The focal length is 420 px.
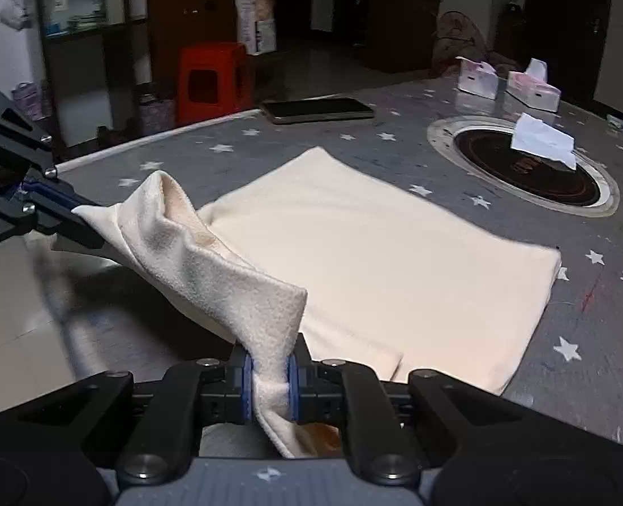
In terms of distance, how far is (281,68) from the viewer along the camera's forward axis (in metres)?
2.452

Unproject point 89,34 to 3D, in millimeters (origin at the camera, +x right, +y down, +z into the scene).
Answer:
(-894, -907, 1386)

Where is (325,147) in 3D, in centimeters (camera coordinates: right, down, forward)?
(1.9, -13.0, 50.7)

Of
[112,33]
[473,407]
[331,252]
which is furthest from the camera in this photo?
[112,33]

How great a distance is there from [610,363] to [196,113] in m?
2.123

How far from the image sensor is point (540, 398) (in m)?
0.233

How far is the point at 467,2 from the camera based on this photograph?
3.469 meters

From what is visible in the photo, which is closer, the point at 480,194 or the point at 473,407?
the point at 473,407

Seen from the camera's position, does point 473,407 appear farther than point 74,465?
Yes

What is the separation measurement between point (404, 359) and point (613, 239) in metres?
0.339

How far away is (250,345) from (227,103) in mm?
2064

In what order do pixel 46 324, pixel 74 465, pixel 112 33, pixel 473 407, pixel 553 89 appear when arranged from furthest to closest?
pixel 112 33 → pixel 46 324 → pixel 553 89 → pixel 473 407 → pixel 74 465

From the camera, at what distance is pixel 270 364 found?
12.3 cm

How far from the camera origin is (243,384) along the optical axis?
9.9cm

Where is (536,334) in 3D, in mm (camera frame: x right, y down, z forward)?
(168, 61, 278)

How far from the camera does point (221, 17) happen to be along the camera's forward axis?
206.5cm

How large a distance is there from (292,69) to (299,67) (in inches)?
3.65

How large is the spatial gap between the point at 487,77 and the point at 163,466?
0.929 metres

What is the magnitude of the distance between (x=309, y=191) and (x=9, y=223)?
26.6 centimetres

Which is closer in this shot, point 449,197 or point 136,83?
point 449,197

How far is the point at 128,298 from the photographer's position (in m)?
0.276

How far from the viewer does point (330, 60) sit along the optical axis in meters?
3.911

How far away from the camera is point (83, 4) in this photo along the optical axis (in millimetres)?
1322
